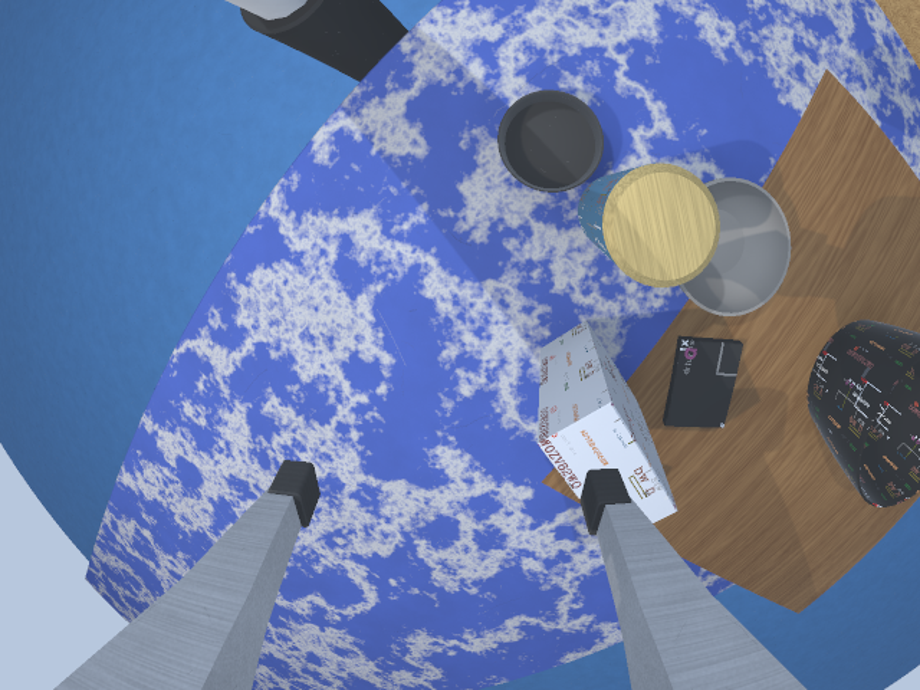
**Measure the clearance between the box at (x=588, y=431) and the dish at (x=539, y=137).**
9.4 cm

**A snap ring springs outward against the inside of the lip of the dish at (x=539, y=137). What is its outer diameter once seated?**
6.6 cm

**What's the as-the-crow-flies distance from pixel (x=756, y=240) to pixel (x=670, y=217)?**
16.4 cm

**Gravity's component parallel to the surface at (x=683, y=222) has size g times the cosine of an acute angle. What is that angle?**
90 deg

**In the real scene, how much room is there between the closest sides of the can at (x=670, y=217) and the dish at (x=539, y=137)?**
0.4 cm

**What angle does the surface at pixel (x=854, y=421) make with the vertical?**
3 deg

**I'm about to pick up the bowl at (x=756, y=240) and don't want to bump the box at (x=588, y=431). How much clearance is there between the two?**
6.8 cm

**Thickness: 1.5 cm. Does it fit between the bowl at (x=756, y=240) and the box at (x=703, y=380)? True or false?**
true

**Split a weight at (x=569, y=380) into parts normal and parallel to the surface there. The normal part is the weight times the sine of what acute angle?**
0 deg

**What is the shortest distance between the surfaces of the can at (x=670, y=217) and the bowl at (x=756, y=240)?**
0.6 cm

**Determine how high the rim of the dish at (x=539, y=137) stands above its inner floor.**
2.3 cm

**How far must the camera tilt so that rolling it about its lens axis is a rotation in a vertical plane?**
68 deg

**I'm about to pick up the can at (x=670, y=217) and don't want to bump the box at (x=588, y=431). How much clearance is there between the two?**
5.4 cm

